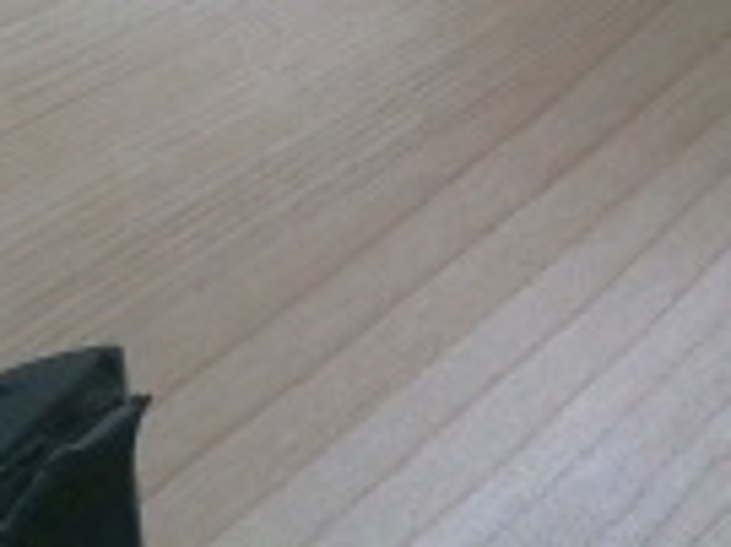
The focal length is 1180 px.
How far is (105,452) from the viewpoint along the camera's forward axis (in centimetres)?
8.9

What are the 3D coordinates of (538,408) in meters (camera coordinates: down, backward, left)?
(0.019, -0.164, -0.025)

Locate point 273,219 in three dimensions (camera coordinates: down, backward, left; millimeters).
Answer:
(-8, -185, 14)

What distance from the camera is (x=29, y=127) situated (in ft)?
0.65

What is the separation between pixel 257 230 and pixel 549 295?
0.05 metres

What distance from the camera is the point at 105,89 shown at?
7.97 inches

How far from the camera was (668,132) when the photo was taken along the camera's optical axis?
0.19 meters

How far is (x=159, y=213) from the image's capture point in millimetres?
187

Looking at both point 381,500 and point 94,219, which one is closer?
point 381,500

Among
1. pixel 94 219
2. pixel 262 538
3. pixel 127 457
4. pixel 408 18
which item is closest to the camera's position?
pixel 127 457

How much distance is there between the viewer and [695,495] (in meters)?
0.15

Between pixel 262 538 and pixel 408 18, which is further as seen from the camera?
pixel 408 18

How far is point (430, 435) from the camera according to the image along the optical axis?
0.533ft

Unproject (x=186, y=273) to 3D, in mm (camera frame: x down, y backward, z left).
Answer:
(0, -180, 26)

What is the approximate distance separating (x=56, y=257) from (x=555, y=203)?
76mm

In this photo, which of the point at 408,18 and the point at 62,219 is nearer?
the point at 62,219

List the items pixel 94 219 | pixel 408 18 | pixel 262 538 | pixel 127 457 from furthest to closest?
pixel 408 18
pixel 94 219
pixel 262 538
pixel 127 457

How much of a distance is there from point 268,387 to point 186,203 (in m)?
0.04

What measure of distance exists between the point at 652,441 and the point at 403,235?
5.0cm

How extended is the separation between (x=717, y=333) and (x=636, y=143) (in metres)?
0.04

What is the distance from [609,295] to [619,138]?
32mm

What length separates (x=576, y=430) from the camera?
0.16 meters

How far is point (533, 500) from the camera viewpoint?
15.6cm
